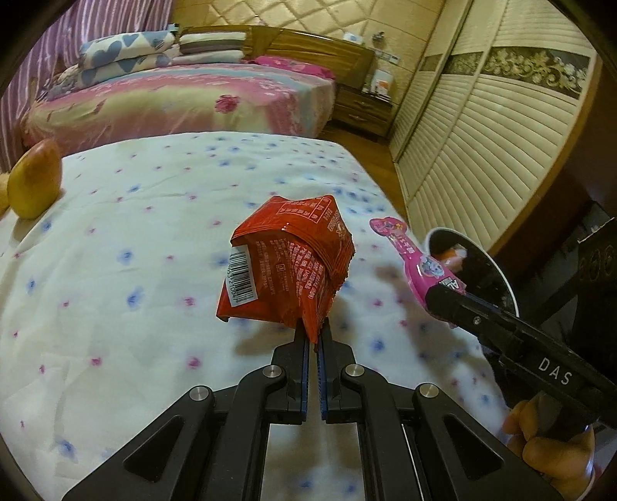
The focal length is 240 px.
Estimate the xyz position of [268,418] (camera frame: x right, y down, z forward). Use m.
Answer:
(-0.013, 0.048, 0.063)

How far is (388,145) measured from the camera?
212.8 cm

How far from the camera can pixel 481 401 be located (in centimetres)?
13.9

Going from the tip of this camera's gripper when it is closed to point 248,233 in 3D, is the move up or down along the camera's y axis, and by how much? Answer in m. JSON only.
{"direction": "up", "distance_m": 0.049}

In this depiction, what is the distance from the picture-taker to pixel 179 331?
0.414ft

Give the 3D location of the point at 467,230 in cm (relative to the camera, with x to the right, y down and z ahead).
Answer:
(54.9, -12.2, 70.9)

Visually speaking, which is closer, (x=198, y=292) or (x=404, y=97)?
(x=198, y=292)

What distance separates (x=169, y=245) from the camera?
0.535 ft

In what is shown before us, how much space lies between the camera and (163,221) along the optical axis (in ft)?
0.581

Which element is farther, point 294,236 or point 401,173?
point 401,173

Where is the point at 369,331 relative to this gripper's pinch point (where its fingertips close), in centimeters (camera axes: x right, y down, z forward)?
(4.1, 1.2, 3.1)

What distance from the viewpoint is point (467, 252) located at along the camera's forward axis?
344mm

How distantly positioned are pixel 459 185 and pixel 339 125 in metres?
1.605

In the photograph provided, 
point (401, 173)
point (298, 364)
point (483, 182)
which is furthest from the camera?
point (401, 173)

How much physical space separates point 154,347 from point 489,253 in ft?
2.363

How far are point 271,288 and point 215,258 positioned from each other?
0.271 feet

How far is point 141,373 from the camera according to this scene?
0.332 feet

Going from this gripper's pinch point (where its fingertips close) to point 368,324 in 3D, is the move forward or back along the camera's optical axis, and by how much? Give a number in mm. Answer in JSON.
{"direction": "forward", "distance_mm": 35}

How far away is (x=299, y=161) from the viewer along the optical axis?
296mm

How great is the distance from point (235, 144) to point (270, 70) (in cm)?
131.9

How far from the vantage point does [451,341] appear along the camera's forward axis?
0.569ft

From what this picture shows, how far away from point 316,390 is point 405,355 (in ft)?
0.234

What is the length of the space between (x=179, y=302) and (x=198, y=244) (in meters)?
0.053

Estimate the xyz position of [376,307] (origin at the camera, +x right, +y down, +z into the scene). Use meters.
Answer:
(0.050, 0.033, 0.177)

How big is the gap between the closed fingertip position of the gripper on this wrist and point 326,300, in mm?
32

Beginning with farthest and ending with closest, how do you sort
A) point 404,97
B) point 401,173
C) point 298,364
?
1. point 404,97
2. point 401,173
3. point 298,364

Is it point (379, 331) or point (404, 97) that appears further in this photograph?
point (404, 97)
